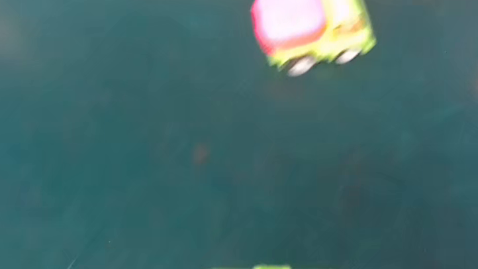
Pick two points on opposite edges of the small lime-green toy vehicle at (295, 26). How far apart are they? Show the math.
True size: about 5.0 cm
Opposite edges: (257, 38), (365, 6)
Apparent size = sqrt((365 - 257)^2 + (38 - 6)^2) = 113 px
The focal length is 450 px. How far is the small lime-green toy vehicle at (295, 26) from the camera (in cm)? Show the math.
Distance = focal length * true size / apparent size = 450 * 5.0 / 113 = 19.9 cm
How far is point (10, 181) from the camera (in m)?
0.201
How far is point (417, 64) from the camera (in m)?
0.211
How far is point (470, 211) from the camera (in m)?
0.183
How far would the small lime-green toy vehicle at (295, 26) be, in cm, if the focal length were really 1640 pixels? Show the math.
Distance = focal length * true size / apparent size = 1640 * 5.0 / 113 = 72.6 cm
